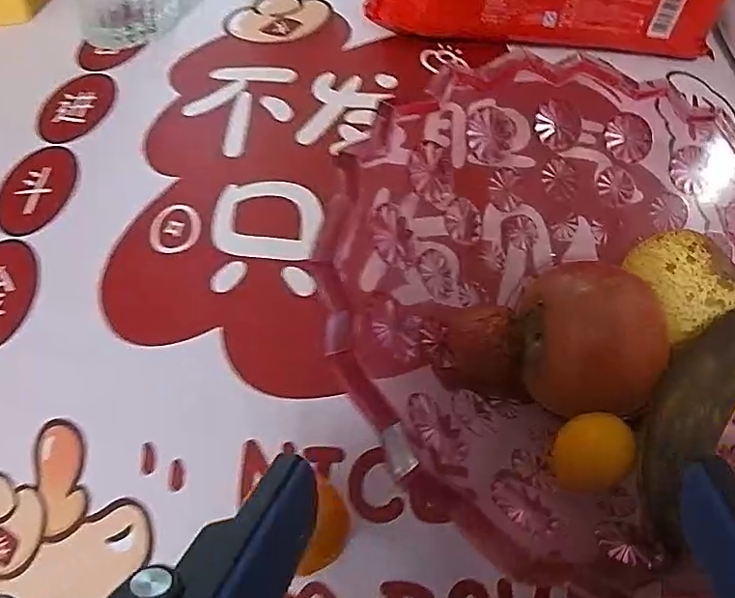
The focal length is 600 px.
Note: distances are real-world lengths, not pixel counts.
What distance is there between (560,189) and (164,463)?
0.791ft

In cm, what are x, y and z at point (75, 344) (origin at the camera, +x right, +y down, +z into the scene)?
(-14.1, 2.0, 26.1)

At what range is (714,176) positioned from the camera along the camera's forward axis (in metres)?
0.290

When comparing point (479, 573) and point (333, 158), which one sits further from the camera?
point (333, 158)

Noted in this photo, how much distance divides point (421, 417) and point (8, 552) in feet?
0.634

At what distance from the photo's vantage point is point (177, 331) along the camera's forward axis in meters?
0.269

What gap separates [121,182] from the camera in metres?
0.309

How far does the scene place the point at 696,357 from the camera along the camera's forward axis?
0.202m

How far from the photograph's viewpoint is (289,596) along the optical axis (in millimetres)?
214

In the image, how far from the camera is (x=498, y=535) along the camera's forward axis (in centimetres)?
16.5

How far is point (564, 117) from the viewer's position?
0.974 feet

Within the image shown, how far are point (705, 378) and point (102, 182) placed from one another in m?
0.315

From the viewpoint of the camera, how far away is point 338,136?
338 millimetres

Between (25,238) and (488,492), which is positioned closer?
(488,492)

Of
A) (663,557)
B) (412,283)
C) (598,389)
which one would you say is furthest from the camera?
(412,283)

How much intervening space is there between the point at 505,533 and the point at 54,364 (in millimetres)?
214

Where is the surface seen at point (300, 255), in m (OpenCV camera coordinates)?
(-0.034, -0.021, 0.295)

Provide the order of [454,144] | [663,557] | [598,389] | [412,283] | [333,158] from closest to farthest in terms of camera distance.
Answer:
[663,557] → [598,389] → [412,283] → [454,144] → [333,158]

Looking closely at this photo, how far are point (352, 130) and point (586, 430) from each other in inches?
8.65

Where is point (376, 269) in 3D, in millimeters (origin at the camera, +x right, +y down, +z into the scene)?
(3, -12, 232)

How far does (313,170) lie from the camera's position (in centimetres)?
32.3

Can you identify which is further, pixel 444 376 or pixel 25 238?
pixel 25 238

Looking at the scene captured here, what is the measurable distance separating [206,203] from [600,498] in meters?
0.238
